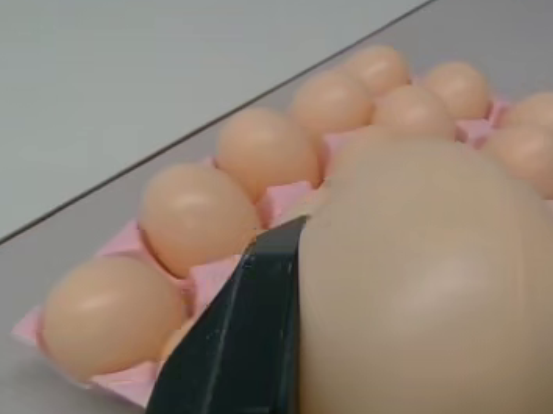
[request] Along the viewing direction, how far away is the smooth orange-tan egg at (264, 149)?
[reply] ~23.9cm.
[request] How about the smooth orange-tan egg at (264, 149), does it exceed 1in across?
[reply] Yep.
